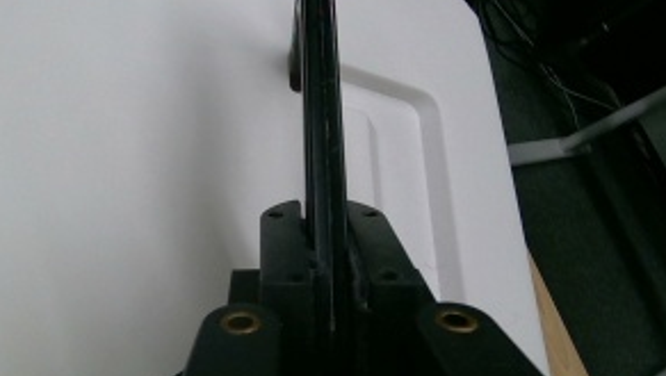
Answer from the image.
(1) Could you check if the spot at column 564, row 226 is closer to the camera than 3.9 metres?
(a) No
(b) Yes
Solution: b
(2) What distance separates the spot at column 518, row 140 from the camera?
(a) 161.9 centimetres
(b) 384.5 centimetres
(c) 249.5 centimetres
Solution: a
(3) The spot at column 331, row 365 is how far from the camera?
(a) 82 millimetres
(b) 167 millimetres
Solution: a
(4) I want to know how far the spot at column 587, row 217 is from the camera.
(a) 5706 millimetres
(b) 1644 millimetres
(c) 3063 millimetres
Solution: b
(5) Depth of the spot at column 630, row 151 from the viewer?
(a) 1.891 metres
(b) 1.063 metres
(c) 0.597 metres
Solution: a
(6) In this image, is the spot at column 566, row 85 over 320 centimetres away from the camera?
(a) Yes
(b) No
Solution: b
